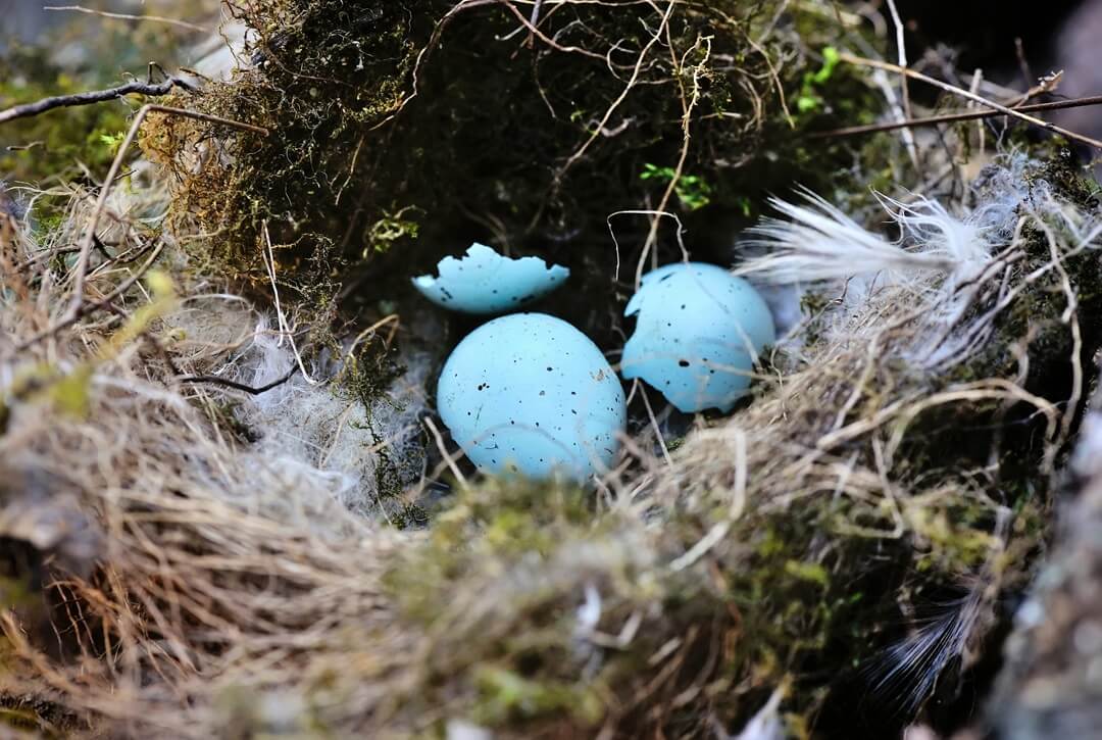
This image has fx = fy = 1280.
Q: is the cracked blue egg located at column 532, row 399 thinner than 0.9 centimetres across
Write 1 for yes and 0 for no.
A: 0
